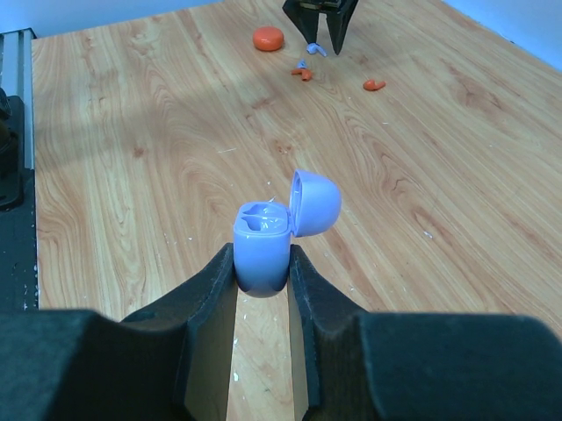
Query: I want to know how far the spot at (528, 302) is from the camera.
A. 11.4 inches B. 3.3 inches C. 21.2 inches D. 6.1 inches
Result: A. 11.4 inches
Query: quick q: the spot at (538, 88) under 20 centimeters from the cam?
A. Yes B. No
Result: B. No
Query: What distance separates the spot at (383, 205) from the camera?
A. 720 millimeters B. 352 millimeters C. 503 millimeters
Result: B. 352 millimeters
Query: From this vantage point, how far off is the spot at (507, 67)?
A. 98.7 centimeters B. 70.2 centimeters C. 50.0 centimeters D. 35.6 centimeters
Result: C. 50.0 centimeters
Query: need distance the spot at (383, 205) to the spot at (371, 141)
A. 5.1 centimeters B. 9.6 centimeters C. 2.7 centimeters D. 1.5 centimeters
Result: B. 9.6 centimeters
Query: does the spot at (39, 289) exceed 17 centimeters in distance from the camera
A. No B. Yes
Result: B. Yes
